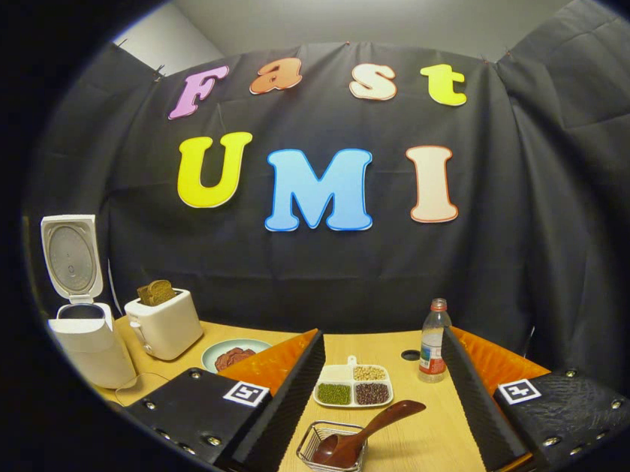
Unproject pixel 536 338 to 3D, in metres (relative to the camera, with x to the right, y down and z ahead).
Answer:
(0.626, 0.374, 0.424)

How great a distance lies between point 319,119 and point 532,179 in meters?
0.801

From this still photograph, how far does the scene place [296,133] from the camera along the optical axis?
827 mm

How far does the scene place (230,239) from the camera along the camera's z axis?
0.849 m

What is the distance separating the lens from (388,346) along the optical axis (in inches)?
22.36

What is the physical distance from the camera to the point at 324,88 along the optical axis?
820 mm

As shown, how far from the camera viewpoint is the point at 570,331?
1.025 ft

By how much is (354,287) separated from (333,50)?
3.938 feet

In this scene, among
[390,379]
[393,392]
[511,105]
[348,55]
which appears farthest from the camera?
[348,55]

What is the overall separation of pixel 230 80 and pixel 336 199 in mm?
876

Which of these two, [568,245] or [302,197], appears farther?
[302,197]

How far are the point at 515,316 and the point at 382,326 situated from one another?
461mm

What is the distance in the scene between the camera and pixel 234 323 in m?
0.851

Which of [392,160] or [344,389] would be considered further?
[392,160]

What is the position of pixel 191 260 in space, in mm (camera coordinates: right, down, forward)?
(-502, 110, 865)

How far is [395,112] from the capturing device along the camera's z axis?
78.3cm

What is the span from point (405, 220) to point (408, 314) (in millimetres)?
374

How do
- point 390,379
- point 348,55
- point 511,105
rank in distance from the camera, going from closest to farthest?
point 390,379 → point 511,105 → point 348,55

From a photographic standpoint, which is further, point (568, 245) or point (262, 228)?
point (262, 228)

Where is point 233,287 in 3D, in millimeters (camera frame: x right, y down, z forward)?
(-313, 211, 848)

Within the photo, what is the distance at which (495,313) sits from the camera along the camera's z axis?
582mm

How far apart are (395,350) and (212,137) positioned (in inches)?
42.11

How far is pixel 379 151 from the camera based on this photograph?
78.6 cm
